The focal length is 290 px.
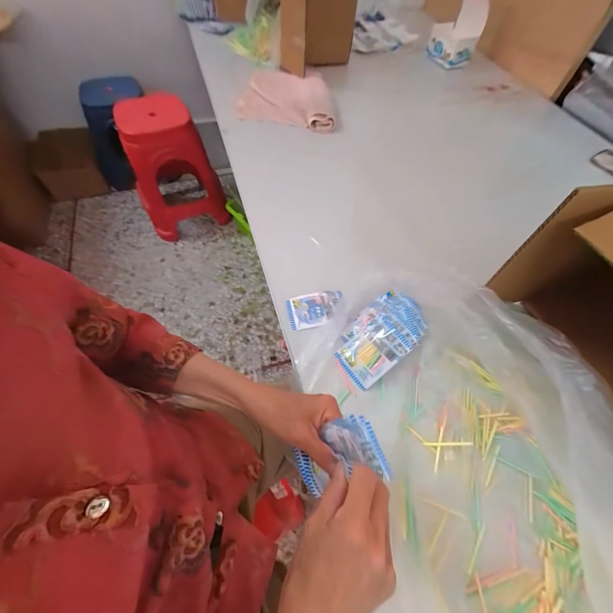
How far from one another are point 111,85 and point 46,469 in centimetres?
156.8

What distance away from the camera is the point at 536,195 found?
3.309 feet

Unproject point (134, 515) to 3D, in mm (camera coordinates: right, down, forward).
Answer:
(-129, 158, 222)

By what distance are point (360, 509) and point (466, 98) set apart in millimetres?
1164

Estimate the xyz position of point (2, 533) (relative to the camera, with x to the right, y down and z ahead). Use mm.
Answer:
(-173, 130, 169)

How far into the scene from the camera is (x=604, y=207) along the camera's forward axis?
34.5 cm

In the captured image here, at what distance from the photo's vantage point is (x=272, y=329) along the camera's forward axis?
121.1 cm

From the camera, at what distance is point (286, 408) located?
31.8 centimetres

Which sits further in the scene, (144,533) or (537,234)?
(537,234)

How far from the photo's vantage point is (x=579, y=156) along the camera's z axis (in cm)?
88.6

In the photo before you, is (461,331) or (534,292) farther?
(534,292)

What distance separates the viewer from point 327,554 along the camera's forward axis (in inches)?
8.11

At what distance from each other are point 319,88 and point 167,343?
84.3cm

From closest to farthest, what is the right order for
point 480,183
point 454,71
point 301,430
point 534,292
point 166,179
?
point 301,430 < point 534,292 < point 454,71 < point 480,183 < point 166,179

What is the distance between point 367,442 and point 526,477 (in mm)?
290

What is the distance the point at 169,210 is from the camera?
1331 mm

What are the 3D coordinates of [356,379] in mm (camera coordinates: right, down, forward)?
(81, 118, 464)

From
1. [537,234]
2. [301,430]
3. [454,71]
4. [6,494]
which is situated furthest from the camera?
[454,71]

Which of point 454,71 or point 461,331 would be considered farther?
point 454,71

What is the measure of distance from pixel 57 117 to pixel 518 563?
6.948ft

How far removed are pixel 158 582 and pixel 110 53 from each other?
1.855m

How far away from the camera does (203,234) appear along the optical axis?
4.653 ft

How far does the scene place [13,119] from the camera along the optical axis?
52.68 inches
